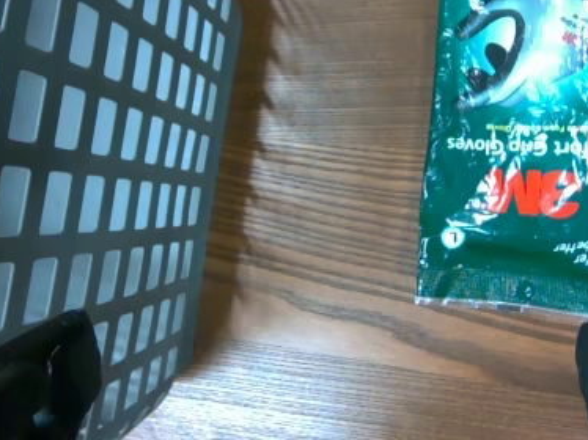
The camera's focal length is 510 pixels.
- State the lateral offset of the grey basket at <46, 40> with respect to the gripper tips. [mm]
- 116 millimeters to the left
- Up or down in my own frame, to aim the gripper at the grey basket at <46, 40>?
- up
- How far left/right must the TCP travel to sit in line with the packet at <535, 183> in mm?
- 123 millimeters to the right
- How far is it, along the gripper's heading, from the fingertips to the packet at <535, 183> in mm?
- ~220 millimeters
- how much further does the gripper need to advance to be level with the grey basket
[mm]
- ~126 millimeters
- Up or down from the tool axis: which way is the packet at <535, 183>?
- down
